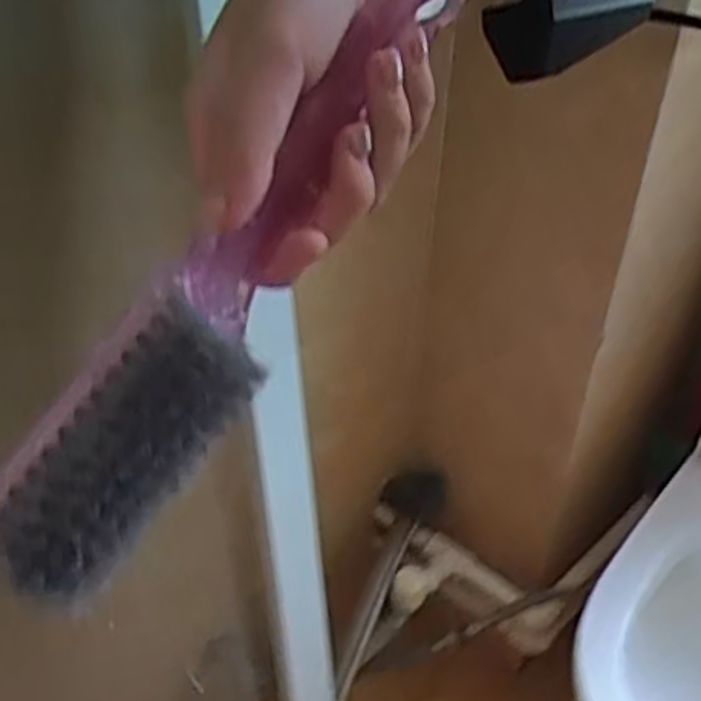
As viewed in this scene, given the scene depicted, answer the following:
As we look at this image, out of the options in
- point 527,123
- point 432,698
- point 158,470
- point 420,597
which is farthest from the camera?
point 432,698

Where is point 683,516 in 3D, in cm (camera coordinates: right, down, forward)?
(36.7, 18.3, 102.8)

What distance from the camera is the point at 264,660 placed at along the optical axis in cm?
102.5

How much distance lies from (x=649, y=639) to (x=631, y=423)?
0.28m

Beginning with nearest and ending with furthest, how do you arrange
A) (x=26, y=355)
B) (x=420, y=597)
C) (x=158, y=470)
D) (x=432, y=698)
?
1. (x=158, y=470)
2. (x=26, y=355)
3. (x=420, y=597)
4. (x=432, y=698)

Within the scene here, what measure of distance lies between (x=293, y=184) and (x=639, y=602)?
2.674 ft

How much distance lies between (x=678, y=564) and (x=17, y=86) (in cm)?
81.1

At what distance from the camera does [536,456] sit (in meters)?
1.18

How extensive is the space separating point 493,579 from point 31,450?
3.260 feet

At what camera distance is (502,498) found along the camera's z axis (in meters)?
1.21

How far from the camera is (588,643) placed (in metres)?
0.91

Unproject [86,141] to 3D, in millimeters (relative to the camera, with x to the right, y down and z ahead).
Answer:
(-179, -142, 651)

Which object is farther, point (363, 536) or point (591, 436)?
point (363, 536)

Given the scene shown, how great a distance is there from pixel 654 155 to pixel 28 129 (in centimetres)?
56.4

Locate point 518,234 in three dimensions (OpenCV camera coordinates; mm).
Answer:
(166, -115, 939)

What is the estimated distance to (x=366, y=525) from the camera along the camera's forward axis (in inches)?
48.08

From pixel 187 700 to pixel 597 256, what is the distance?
2.099 ft

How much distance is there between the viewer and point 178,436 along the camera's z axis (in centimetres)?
26.4

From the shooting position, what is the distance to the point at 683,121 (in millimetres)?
883

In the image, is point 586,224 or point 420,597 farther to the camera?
point 420,597

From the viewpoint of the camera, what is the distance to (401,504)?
3.890 feet

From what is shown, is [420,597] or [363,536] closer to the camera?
[420,597]

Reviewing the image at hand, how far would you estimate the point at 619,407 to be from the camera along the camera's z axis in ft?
3.66
